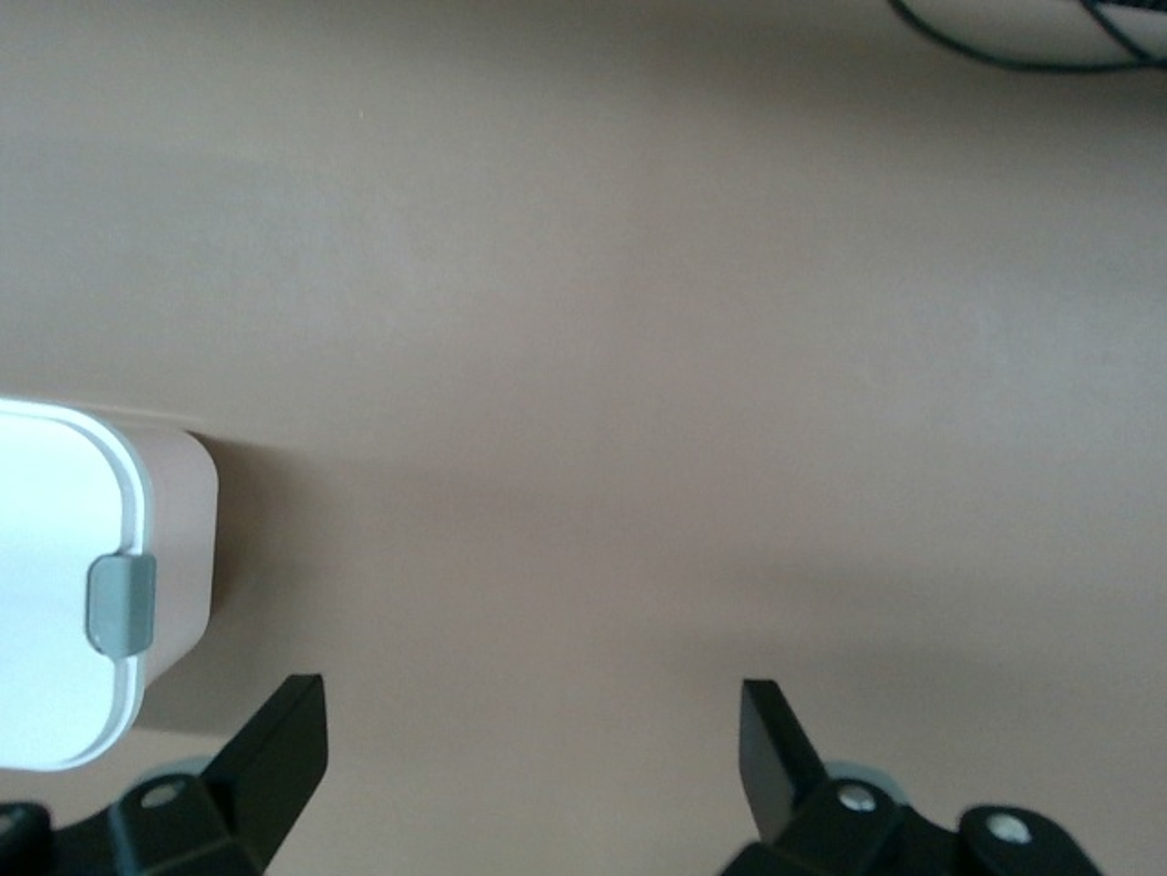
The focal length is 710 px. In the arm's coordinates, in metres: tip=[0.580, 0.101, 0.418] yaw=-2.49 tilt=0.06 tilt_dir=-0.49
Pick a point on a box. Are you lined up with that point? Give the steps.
Box: pixel (106, 510)
Going straight down, the gripper lands at: (583, 484)
Error right in the picture ≈ -0.290 m
Error up in the picture ≈ 0.004 m
Picture right, in the arm's axes = (cos(yaw), sin(yaw)) = (cos(-2.49), sin(-2.49)) = (-0.795, -0.606)
Picture up, in the arm's axes = (-sin(yaw), cos(yaw)) = (0.606, -0.795)
Move = error right × picture right + error up × picture up = -0.290 × (-0.795, -0.606) + 0.004 × (0.606, -0.795) = (0.233, 0.173) m
Target = tip + move = (0.580, 0.101) + (0.233, 0.173) = (0.813, 0.274) m
Length of the move = √(0.233² + 0.173²) = 0.290 m
Lined up (within 0.02 m)? 0.290 ≥ 0.02, so no
